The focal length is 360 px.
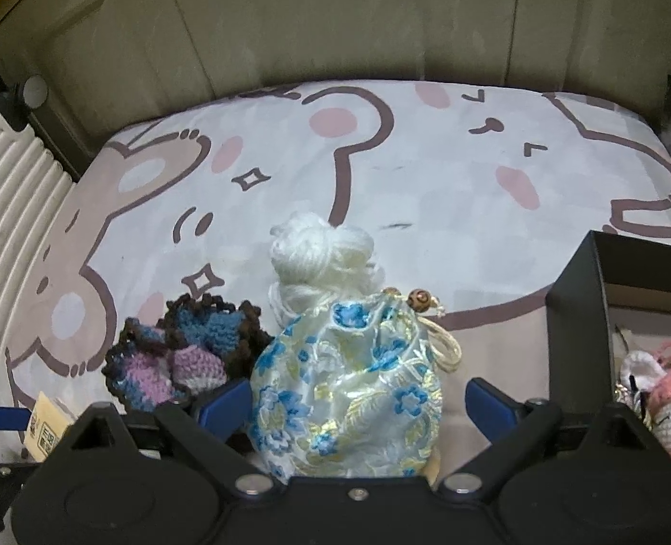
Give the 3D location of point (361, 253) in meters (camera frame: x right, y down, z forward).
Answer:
(0.014, -0.010, 0.191)

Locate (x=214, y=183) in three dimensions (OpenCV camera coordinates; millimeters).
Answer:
(-110, -82, 307)

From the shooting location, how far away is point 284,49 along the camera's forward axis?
1.124 feet

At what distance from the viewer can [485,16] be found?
26.8 cm

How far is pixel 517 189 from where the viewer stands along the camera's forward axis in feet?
0.818

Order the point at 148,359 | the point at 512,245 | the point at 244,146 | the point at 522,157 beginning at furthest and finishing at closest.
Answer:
1. the point at 244,146
2. the point at 522,157
3. the point at 512,245
4. the point at 148,359

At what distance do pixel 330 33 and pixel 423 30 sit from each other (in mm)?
97

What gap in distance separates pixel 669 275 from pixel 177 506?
25.2 centimetres

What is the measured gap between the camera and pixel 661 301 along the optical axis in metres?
0.164

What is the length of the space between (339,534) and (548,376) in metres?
0.181

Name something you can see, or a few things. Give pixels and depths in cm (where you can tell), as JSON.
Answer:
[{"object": "black box", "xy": [641, 307], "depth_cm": 17.5}, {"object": "beige wall", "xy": [354, 25], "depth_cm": 30.8}, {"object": "white yarn ball", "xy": [323, 254], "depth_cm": 18.5}, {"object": "blue-flowered drawstring pouch", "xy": [349, 383]}]

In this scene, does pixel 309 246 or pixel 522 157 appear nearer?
pixel 309 246

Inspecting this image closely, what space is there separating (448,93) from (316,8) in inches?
6.46

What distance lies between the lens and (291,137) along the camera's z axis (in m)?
0.318

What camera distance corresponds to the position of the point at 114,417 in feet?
0.239

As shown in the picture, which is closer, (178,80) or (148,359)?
(148,359)

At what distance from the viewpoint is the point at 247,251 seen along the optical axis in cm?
25.7

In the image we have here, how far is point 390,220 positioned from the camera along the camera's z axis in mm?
250
